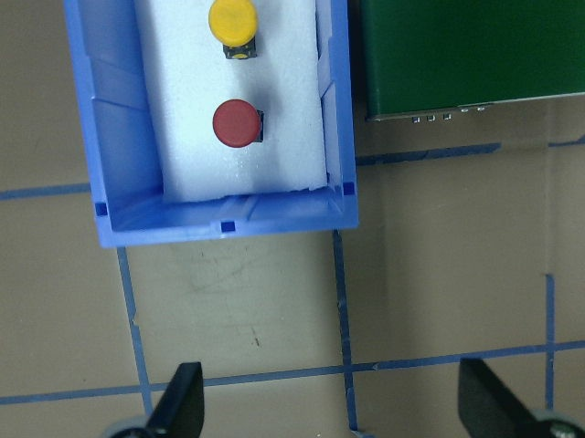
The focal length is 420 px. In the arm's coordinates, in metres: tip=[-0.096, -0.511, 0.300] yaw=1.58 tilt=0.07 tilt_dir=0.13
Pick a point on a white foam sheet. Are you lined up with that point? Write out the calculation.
White foam sheet: pixel (192, 78)
Where the gripper would land: (304, 226)
Gap right in the image ≈ -0.106 m
Gap up in the image ≈ 0.151 m
Image right, in the arm's axes = (cos(yaw), sin(yaw)) = (cos(1.58), sin(1.58)) = (-0.009, 1.000)
Image up, in the arm's axes = (-sin(yaw), cos(yaw)) = (-1.000, -0.009)
Move = gap right × image right + gap up × image up = -0.106 × (-0.009, 1.000) + 0.151 × (-1.000, -0.009) = (-0.150, -0.107) m
Goal = tip + move = (-0.096, -0.511) + (-0.150, -0.107) = (-0.246, -0.618) m
Length of the move = √((-0.150)² + (-0.107)²) = 0.184 m
Lined up (within 0.02 m)? 0.184 ≥ 0.02, so no
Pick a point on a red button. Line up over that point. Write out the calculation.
Red button: pixel (236, 119)
Where the gripper would land: (304, 226)
Gap right in the image ≈ -0.057 m
Gap up in the image ≈ 0.108 m
Image right, in the arm's axes = (cos(yaw), sin(yaw)) = (cos(1.58), sin(1.58)) = (-0.009, 1.000)
Image up, in the arm's axes = (-sin(yaw), cos(yaw)) = (-1.000, -0.009)
Move = gap right × image right + gap up × image up = -0.057 × (-0.009, 1.000) + 0.108 × (-1.000, -0.009) = (-0.107, -0.058) m
Goal = tip + move = (-0.096, -0.511) + (-0.107, -0.058) = (-0.203, -0.569) m
Length of the move = √((-0.107)² + (-0.058)²) = 0.122 m
Lined up before moving (within 0.02 m)? 0.122 ≥ 0.02, so no
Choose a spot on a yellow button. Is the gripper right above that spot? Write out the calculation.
Yellow button: pixel (232, 17)
Where the gripper would land: (304, 226)
Gap right in the image ≈ -0.057 m
Gap up in the image ≈ 0.184 m
Image right, in the arm's axes = (cos(yaw), sin(yaw)) = (cos(1.58), sin(1.58)) = (-0.009, 1.000)
Image up, in the arm's axes = (-sin(yaw), cos(yaw)) = (-1.000, -0.009)
Move = gap right × image right + gap up × image up = -0.057 × (-0.009, 1.000) + 0.184 × (-1.000, -0.009) = (-0.183, -0.059) m
Goal = tip + move = (-0.096, -0.511) + (-0.183, -0.059) = (-0.279, -0.570) m
Length of the move = √((-0.183)² + (-0.059)²) = 0.192 m
Lined up (within 0.02 m)? 0.192 ≥ 0.02, so no
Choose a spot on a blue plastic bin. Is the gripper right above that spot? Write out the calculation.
Blue plastic bin: pixel (132, 216)
Where the gripper would land: (304, 226)
Gap right in the image ≈ -0.144 m
Gap up in the image ≈ 0.029 m
Image right, in the arm's axes = (cos(yaw), sin(yaw)) = (cos(1.58), sin(1.58)) = (-0.009, 1.000)
Image up, in the arm's axes = (-sin(yaw), cos(yaw)) = (-1.000, -0.009)
Move = gap right × image right + gap up × image up = -0.144 × (-0.009, 1.000) + 0.029 × (-1.000, -0.009) = (-0.028, -0.144) m
Goal = tip + move = (-0.096, -0.511) + (-0.028, -0.144) = (-0.124, -0.655) m
Length of the move = √((-0.028)² + (-0.144)²) = 0.147 m
Lined up (within 0.02 m)? 0.147 ≥ 0.02, so no
